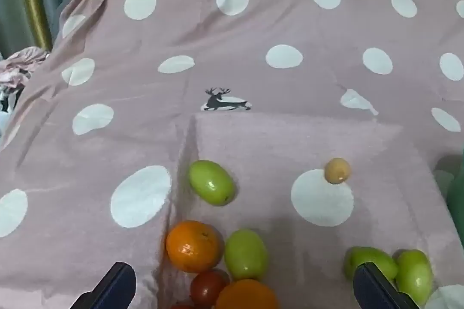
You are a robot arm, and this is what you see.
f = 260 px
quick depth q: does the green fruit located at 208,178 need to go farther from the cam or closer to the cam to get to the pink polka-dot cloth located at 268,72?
Farther.
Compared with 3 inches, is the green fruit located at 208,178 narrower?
Yes.
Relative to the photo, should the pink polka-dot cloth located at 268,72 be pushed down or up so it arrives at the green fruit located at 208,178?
Down.
